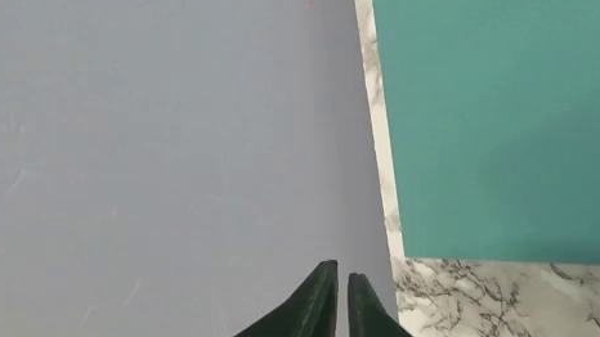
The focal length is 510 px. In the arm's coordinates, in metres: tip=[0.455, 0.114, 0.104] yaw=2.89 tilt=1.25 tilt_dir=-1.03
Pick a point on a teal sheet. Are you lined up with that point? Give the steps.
Teal sheet: at (574, 50)
Where the gripper would land, going straight down: (540, 258)
Gap right in the image ≈ 0.013 m
Gap up in the image ≈ 0.069 m
Image right, in the arm's axes = (cos(yaw), sin(yaw)) = (cos(2.89), sin(2.89)) = (-0.969, 0.249)
Image up, in the arm's axes = (-sin(yaw), cos(yaw)) = (-0.249, -0.969)
Move = gap right × image right + gap up × image up = 0.013 × (-0.969, 0.249) + 0.069 × (-0.249, -0.969) = (-0.030, -0.064) m
Goal = tip + move = (0.455, 0.114) + (-0.030, -0.064) = (0.425, 0.050) m
Distance to move = √((-0.030)² + (-0.064)²) = 0.071 m
Lined up (within 0.02 m)? 0.071 ≥ 0.02, so no
